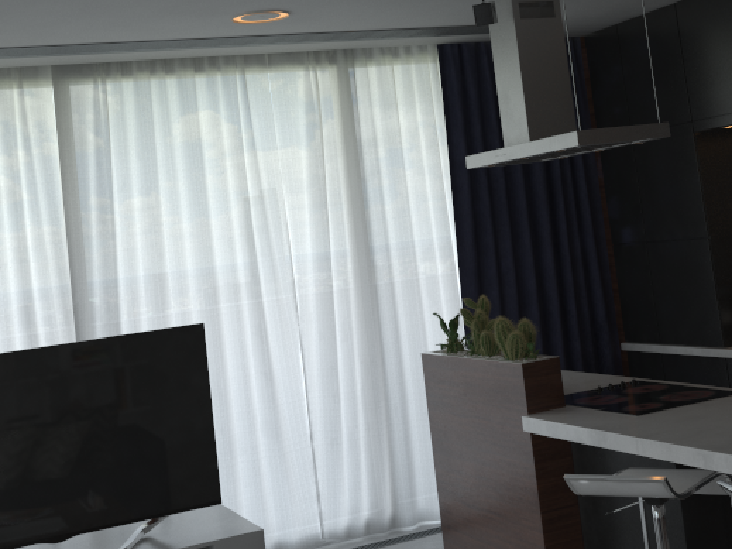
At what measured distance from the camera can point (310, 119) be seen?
21.7 ft

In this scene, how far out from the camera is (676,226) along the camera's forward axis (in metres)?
6.54

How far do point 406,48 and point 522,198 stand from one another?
3.49 feet

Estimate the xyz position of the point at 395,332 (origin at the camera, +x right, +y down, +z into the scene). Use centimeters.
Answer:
(16, 30, 680)

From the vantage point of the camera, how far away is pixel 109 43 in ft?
18.5

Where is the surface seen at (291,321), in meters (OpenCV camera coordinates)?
(-0.38, 0.23, 6.61)

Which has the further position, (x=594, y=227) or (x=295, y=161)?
(x=594, y=227)

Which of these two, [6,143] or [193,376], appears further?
[6,143]

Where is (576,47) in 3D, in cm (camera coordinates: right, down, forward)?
(124, -133, 719)

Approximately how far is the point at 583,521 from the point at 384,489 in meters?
1.76

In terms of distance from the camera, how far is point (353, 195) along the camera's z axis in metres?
6.73

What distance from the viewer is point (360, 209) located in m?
6.71

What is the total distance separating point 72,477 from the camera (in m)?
4.91

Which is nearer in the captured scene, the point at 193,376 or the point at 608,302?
the point at 193,376

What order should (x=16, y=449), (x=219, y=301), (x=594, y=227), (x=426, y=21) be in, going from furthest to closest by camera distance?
1. (x=594, y=227)
2. (x=219, y=301)
3. (x=426, y=21)
4. (x=16, y=449)

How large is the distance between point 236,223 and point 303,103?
74 centimetres

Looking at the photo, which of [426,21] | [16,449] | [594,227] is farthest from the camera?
[594,227]

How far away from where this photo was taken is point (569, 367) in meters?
7.17

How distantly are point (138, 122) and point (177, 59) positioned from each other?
38cm

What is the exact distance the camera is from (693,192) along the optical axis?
6.36 meters

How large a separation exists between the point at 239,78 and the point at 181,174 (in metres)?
0.58

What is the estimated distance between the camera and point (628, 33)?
22.0 feet

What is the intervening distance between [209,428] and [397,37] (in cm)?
236
